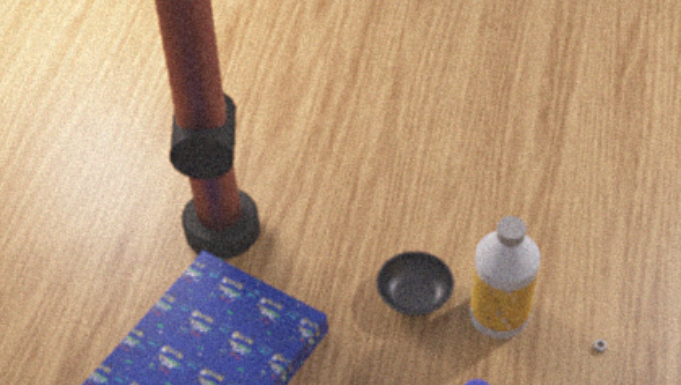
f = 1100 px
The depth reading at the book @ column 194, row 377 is 1.16 meters.
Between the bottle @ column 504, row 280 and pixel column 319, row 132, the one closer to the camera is the bottle @ column 504, row 280.
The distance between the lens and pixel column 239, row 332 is 1.20 meters.
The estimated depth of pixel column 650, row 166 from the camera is 1.38 meters.
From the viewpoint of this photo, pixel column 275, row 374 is 1.16 meters away.
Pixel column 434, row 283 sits 1.26 meters from the camera.
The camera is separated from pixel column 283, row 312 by 1.21 meters.
